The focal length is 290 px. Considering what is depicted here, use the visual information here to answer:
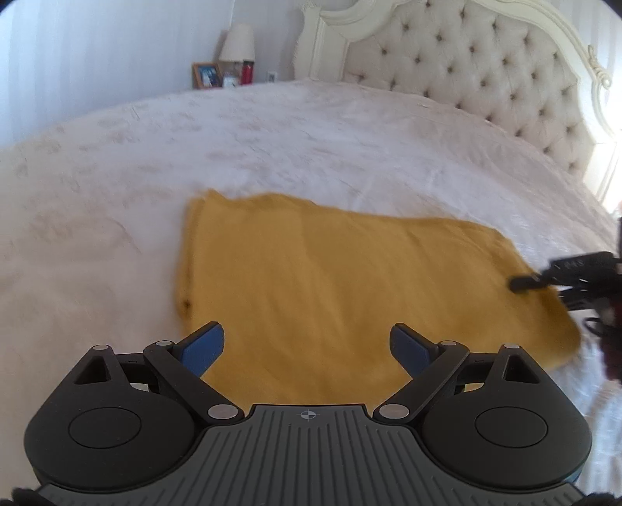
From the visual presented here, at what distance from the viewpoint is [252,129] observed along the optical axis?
50.9cm

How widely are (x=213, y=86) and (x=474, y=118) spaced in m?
1.261

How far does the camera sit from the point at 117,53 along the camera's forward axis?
814 mm

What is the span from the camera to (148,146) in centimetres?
38.4

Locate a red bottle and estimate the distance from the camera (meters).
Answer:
(248, 72), 1.144 meters

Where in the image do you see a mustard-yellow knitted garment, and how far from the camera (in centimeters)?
(350,280), 23.1 centimeters

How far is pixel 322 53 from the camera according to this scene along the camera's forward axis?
3.732 ft

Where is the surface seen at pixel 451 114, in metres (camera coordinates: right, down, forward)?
(0.516, -0.525, 0.852)

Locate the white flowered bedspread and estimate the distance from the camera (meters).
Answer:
(311, 148), 0.457 meters

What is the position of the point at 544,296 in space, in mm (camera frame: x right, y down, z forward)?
(277, 42, 253)

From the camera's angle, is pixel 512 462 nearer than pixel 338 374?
Yes

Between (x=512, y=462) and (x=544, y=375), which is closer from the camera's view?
(x=512, y=462)

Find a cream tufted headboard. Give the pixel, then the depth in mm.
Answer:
(486,70), 848 mm

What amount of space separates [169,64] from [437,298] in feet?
5.138

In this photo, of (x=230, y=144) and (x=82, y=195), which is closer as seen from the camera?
(x=82, y=195)

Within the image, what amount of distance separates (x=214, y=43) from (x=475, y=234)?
1.688m

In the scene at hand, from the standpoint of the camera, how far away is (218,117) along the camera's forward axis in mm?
541

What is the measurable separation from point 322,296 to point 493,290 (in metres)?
0.183

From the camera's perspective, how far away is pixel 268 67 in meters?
1.346

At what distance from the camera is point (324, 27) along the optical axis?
1.058 metres

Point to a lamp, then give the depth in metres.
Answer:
(237, 43), 1.167 metres

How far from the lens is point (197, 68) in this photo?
1231mm
